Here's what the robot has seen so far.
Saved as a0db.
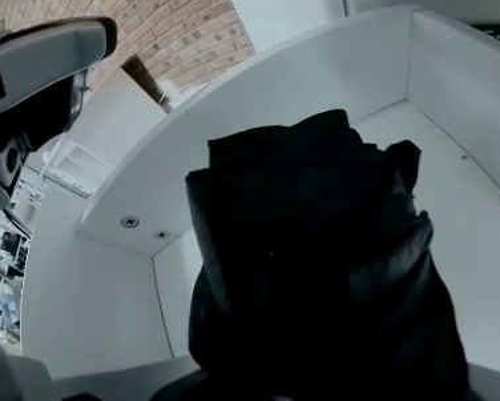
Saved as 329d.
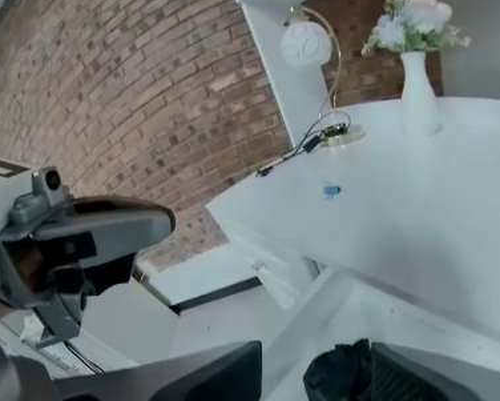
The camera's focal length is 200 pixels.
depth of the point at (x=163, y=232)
approx. 7in
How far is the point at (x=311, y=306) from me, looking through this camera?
approx. 9in
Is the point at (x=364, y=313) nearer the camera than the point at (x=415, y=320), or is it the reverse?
the point at (x=415, y=320)
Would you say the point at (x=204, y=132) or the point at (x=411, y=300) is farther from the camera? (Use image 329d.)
the point at (x=204, y=132)
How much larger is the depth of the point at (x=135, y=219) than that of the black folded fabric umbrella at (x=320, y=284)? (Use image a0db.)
approx. 4in
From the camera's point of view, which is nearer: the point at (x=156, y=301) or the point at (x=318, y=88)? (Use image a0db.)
the point at (x=318, y=88)
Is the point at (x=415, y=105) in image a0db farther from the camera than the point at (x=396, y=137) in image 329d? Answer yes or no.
no
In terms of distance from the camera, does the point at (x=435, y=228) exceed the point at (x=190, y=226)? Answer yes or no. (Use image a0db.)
no
